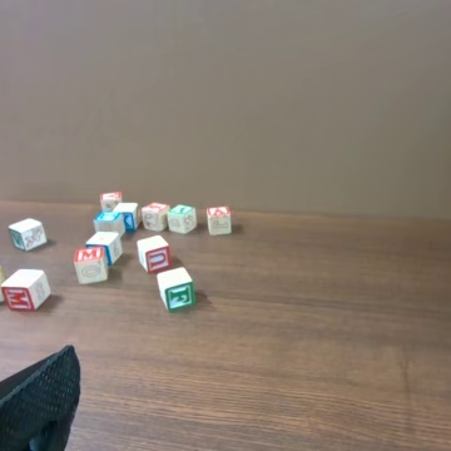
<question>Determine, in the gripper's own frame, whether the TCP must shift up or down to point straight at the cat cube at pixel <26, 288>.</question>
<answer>Down</answer>
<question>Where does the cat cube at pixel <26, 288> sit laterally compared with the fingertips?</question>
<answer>Left: 251 mm</answer>
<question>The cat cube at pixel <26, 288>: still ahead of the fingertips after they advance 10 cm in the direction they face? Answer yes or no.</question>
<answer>Yes</answer>
